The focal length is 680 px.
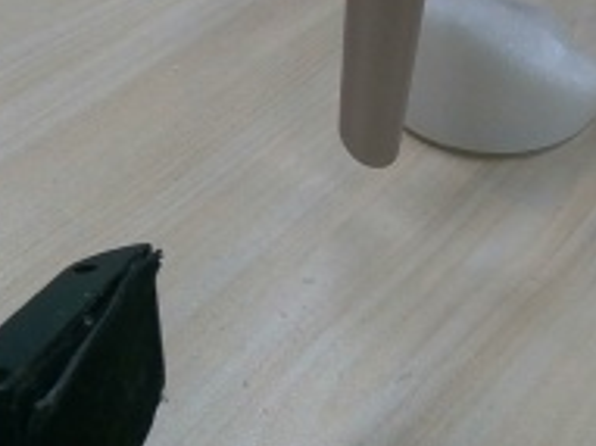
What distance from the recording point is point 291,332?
170mm

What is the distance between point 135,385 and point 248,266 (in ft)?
0.302

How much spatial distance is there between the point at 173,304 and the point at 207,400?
28 millimetres

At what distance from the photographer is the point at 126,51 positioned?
0.778ft

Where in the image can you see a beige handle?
[385, 10]

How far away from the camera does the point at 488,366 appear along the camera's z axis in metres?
0.162

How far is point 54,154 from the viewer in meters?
0.209

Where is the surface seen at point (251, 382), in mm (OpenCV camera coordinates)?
(-11, 38, 162)

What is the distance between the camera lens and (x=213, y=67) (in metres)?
0.231

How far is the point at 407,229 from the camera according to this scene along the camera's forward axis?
0.187m

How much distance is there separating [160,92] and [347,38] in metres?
0.092

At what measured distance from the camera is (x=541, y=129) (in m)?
0.194

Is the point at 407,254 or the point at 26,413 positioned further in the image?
the point at 407,254

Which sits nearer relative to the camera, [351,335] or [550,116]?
[351,335]

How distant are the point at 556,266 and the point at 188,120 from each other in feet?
0.390

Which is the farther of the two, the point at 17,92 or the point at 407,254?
the point at 17,92

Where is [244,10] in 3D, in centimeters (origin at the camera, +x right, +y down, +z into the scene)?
(-1.9, -7.7, 24.9)

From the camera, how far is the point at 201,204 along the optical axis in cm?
19.6
